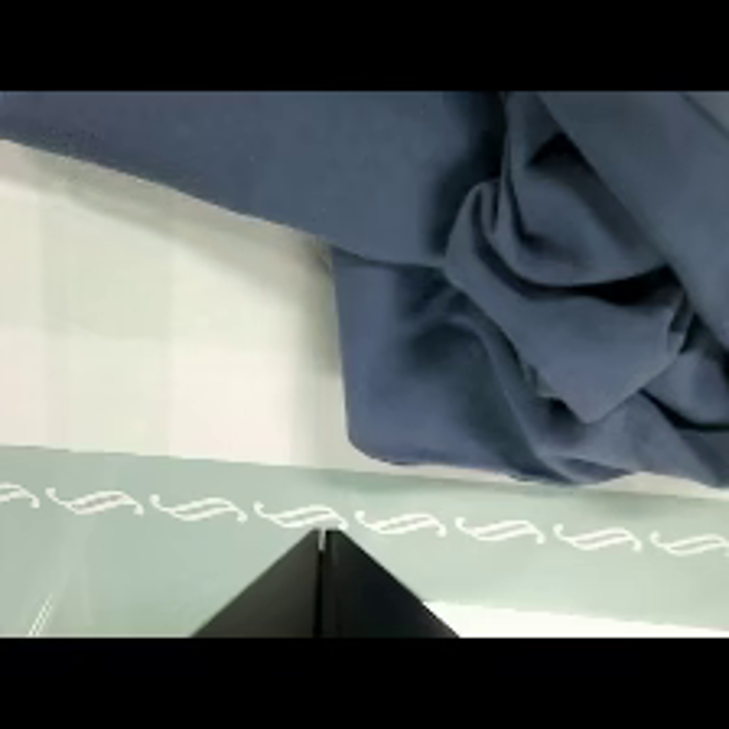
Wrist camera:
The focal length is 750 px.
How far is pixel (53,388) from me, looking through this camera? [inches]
I'd say 10.6 in.
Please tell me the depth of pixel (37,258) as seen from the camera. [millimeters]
250 mm, roughly.
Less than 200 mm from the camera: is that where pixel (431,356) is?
no
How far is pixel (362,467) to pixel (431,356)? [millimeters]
Estimated: 52 mm.
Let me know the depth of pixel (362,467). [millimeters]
Roughly 283 mm.
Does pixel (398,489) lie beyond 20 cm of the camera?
yes
